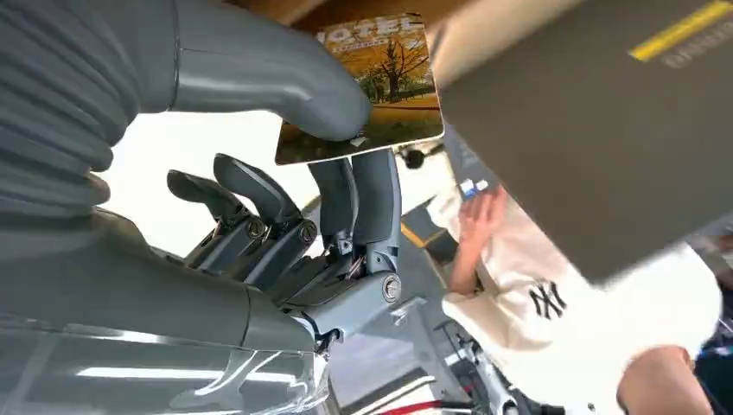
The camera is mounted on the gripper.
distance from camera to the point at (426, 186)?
around 23.5 inches
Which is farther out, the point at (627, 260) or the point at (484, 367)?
the point at (484, 367)
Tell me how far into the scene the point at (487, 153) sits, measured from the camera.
around 12.3 inches
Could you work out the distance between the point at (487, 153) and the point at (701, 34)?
around 7.2 inches
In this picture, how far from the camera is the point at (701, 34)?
around 11.3 inches
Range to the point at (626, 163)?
around 9.9 inches
